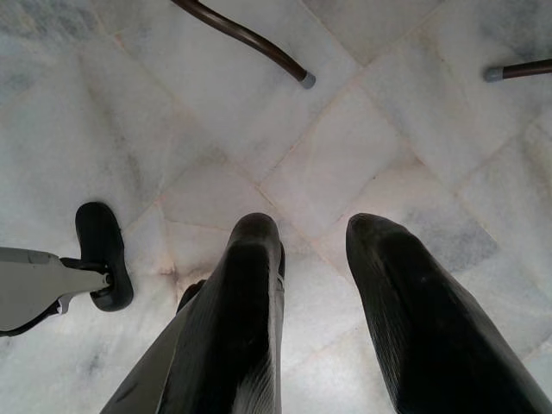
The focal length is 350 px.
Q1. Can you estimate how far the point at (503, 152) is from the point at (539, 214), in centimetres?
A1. 13.4

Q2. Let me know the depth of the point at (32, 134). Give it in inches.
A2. 25.1

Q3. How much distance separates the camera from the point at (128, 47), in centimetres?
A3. 64.1

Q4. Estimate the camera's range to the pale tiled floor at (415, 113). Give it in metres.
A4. 0.648

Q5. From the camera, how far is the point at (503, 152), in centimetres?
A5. 65.0

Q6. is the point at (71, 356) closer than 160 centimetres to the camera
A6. yes

